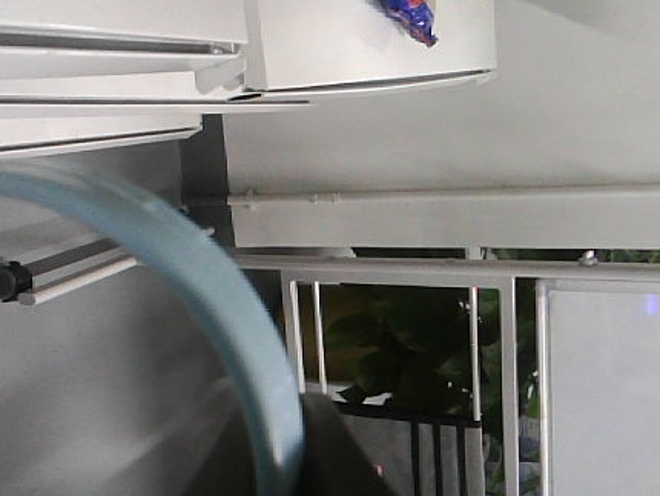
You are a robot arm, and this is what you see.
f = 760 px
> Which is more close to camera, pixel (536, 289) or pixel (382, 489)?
Pixel (382, 489)
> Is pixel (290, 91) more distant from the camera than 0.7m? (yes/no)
No
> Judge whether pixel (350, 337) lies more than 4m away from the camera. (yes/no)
No
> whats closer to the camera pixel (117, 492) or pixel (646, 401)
Pixel (646, 401)
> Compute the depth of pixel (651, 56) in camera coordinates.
About 1.267m
